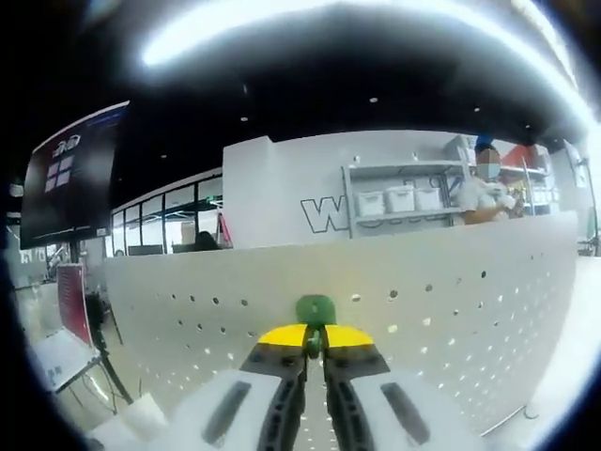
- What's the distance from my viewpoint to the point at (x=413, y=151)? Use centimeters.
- 246.2 centimeters
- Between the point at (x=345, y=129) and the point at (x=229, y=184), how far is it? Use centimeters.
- 186.1 centimeters
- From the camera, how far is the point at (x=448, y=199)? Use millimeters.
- 2287 millimeters
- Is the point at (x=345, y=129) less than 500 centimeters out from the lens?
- yes
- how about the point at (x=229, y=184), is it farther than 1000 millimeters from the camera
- yes
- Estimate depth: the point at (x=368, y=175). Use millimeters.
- 2254 millimeters
